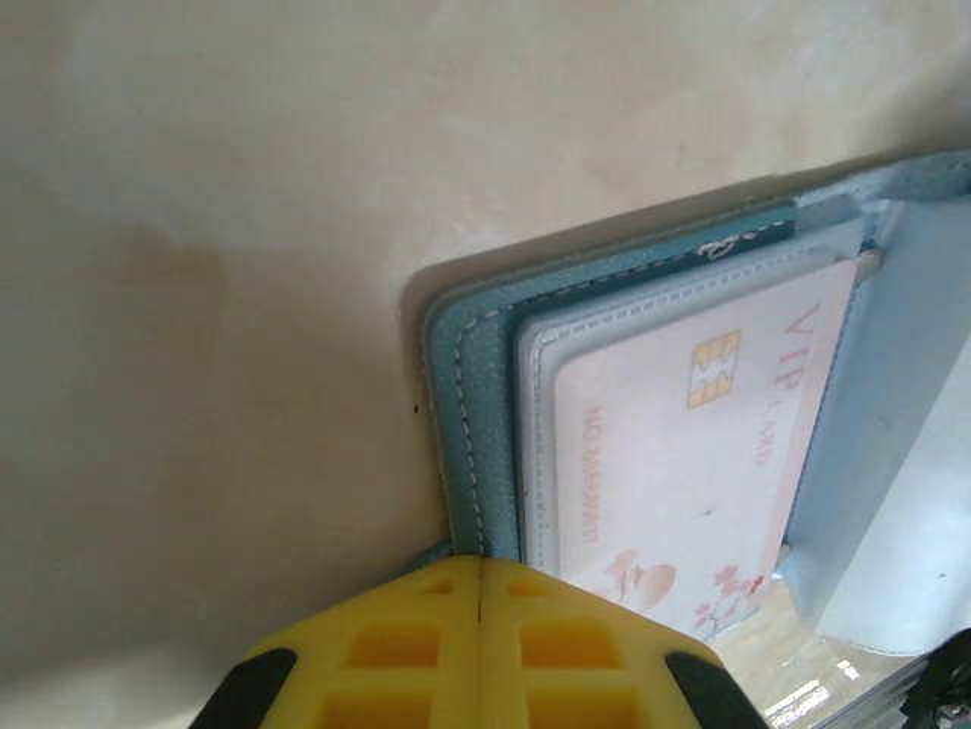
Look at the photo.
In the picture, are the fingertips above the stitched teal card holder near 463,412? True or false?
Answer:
False
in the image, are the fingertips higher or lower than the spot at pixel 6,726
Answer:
Higher
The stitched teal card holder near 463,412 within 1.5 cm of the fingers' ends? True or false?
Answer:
False
